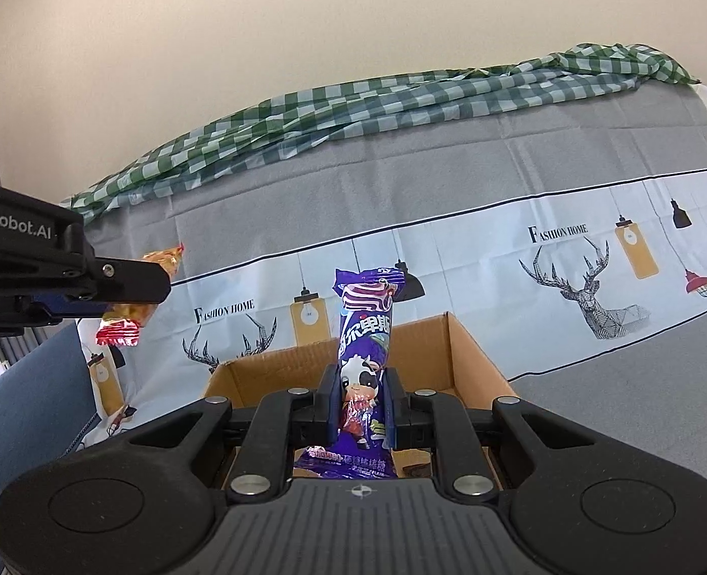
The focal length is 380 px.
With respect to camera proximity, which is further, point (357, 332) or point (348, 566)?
point (357, 332)

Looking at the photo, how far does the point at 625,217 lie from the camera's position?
58.3cm

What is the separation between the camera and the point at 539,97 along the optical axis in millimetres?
617

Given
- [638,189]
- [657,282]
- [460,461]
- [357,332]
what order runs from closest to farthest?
[460,461] < [357,332] < [657,282] < [638,189]

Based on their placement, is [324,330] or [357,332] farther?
[324,330]

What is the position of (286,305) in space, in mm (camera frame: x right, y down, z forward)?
(-115, 31, 640)

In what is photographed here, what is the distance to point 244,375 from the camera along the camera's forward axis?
436 mm

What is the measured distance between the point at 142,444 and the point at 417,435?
0.067 metres

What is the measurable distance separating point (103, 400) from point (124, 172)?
44.2 cm

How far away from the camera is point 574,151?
0.614m

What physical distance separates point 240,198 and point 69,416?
0.494 metres

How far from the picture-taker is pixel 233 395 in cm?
43.0

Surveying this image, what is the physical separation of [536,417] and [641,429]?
1.234 ft

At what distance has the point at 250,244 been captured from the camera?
65.1 centimetres

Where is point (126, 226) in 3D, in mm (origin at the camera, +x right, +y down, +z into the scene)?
(-453, -120, 649)

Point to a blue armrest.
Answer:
(23,427)

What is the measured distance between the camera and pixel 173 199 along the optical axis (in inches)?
25.38

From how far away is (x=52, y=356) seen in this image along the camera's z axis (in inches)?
20.24

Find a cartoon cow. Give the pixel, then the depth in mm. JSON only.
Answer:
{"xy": [359, 377], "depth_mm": 131}
